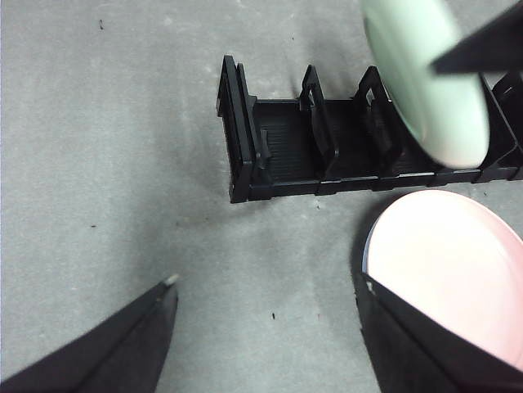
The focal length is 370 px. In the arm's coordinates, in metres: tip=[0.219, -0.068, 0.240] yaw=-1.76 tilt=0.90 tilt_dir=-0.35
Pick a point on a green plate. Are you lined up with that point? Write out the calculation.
Green plate: at (425, 81)
Where the gripper would land, going straight down: (218, 363)
Offset right in the picture ≈ 0.096 m
Offset up in the picture ≈ 0.129 m
Picture right, in the arm's axes = (cos(yaw), sin(yaw)) = (cos(-1.76), sin(-1.76)) = (-0.188, -0.982)
Picture up, in the arm's axes = (-sin(yaw), cos(yaw)) = (0.982, -0.188)
Move = offset right × picture right + offset up × picture up = 0.096 × (-0.188, -0.982) + 0.129 × (0.982, -0.188) = (0.109, -0.119) m
Goal = tip + move = (0.219, -0.068) + (0.109, -0.119) = (0.328, -0.187) m
Length of the move = √(0.109² + (-0.119)²) = 0.161 m
Lined up (within 0.02 m)? 0.161 ≥ 0.02, so no
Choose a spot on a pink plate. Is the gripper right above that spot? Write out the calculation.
Pink plate: at (458, 263)
Where the gripper would land, going straight down: (218, 363)
Offset right in the picture ≈ 0.248 m
Offset up in the picture ≈ 0.100 m
Picture right, in the arm's axes = (cos(yaw), sin(yaw)) = (cos(-1.76), sin(-1.76)) = (-0.188, -0.982)
Picture up, in the arm's axes = (-sin(yaw), cos(yaw)) = (0.982, -0.188)
Move = offset right × picture right + offset up × picture up = 0.248 × (-0.188, -0.982) + 0.100 × (0.982, -0.188) = (0.052, -0.262) m
Goal = tip + move = (0.219, -0.068) + (0.052, -0.262) = (0.271, -0.330) m
Length of the move = √(0.052² + (-0.262)²) = 0.267 m
Lined up (within 0.02 m)? 0.267 ≥ 0.02, so no
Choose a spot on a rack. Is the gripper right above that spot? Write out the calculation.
Rack: at (285, 155)
Where the gripper would land, going straight down: (218, 363)
Offset right in the picture ≈ 0.060 m
Offset up in the picture ≈ 0.207 m
Picture right, in the arm's axes = (cos(yaw), sin(yaw)) = (cos(-1.76), sin(-1.76)) = (-0.188, -0.982)
Picture up, in the arm's axes = (-sin(yaw), cos(yaw)) = (0.982, -0.188)
Move = offset right × picture right + offset up × picture up = 0.060 × (-0.188, -0.982) + 0.207 × (0.982, -0.188) = (0.192, -0.098) m
Goal = tip + move = (0.219, -0.068) + (0.192, -0.098) = (0.411, -0.166) m
Length of the move = √(0.192² + (-0.098)²) = 0.216 m
Lined up (within 0.02 m)? 0.216 ≥ 0.02, so no
